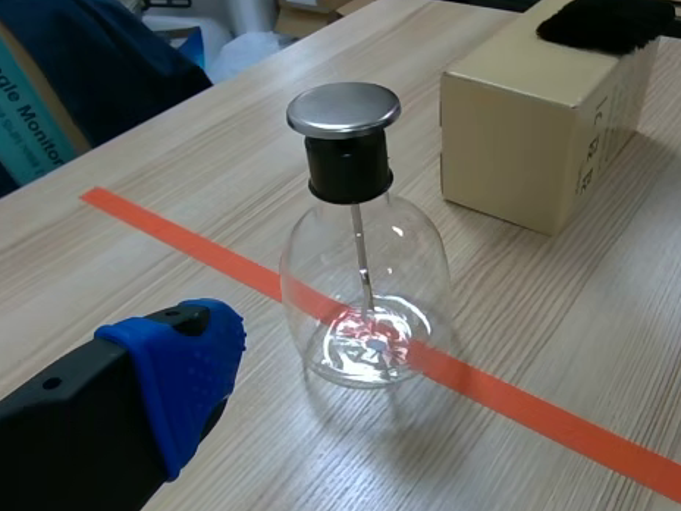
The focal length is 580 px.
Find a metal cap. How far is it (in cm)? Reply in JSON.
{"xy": [352, 109], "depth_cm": 24.5}
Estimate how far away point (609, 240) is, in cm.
41.2
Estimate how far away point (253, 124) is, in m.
0.554
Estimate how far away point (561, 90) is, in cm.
35.5
